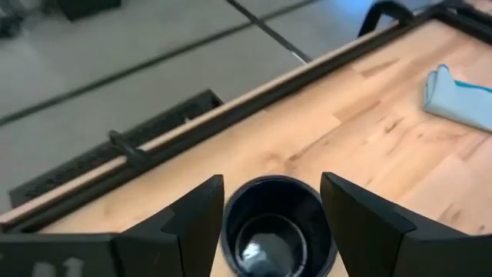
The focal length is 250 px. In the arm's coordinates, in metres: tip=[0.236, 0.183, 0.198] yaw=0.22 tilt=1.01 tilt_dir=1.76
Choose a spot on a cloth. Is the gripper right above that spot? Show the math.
Cloth: at (457, 100)
Going straight down, the gripper lands at: (250, 273)
Gap right in the picture ~ 0.337 m
Gap up in the picture ~ 0.246 m
Picture right, in the arm's axes = (cos(yaw), sin(yaw)) = (cos(0.22), sin(0.22)) = (0.976, 0.218)
Picture up, in the arm's axes = (-sin(yaw), cos(yaw)) = (-0.218, 0.976)
Move = gap right * picture right + gap up * picture up = 0.337 * (0.976, 0.218) + 0.246 * (-0.218, 0.976) = (0.275, 0.314) m
New position = tip + move = (0.236, 0.183) + (0.275, 0.314) = (0.511, 0.497) m
Distance to move = sqrt(0.275**2 + 0.314**2) = 0.417 m
Lined up (within 0.02 m)? 0.417 >= 0.02, so no
